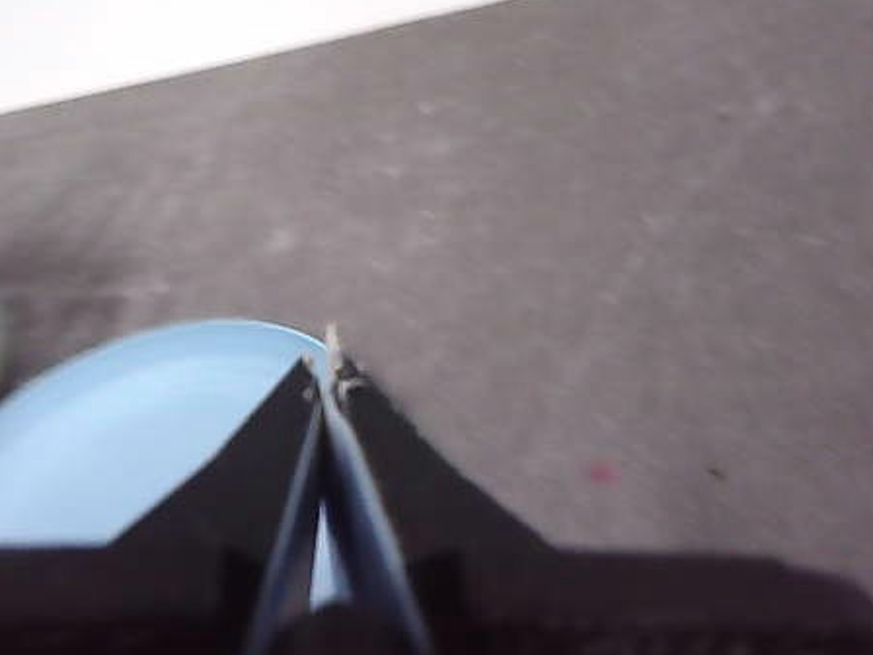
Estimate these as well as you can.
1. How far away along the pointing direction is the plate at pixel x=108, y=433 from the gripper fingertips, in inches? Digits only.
8.4
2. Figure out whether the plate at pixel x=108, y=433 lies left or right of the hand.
left
